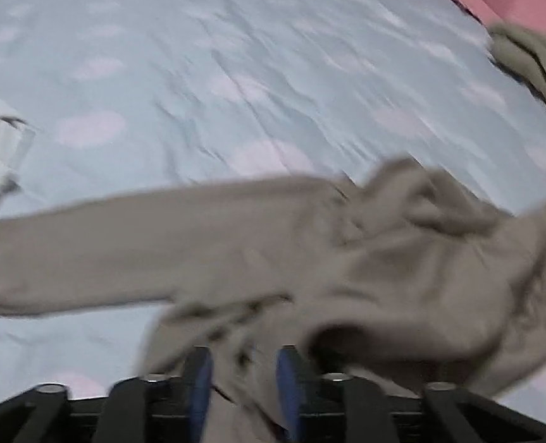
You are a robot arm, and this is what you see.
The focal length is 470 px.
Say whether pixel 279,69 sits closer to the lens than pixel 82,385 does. No.
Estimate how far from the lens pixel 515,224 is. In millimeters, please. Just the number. 306
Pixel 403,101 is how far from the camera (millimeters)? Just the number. 529
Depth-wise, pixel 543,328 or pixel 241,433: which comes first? pixel 241,433
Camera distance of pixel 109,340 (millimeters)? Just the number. 262
